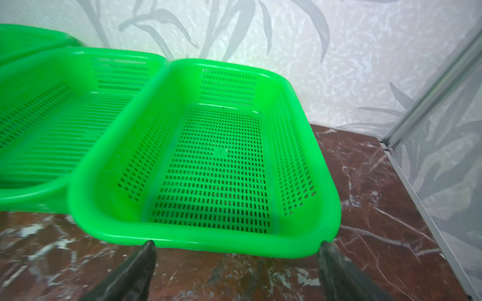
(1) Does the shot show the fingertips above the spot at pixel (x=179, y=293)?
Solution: Yes.
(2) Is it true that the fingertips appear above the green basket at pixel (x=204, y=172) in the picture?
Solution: No.
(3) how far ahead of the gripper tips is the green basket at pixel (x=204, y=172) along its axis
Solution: 7.3 inches along the approach axis.
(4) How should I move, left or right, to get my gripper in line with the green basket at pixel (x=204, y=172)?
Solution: Should be left.
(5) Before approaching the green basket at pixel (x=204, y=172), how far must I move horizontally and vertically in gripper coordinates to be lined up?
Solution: Go 1.9 inches left and 3.0 inches down.
